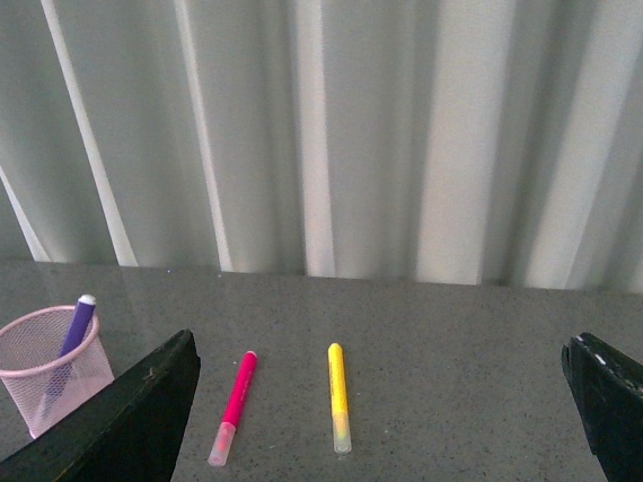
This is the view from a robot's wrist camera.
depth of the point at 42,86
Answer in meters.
The depth of the point at 42,86 is 0.594 m.

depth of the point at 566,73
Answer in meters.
The depth of the point at 566,73 is 0.501 m.

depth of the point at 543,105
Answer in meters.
The depth of the point at 543,105 is 0.538 m.

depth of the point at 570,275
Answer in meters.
The depth of the point at 570,275 is 0.608 m.

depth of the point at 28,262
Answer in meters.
The depth of the point at 28,262 is 0.717 m.

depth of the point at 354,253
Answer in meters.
The depth of the point at 354,253 is 0.642 m.

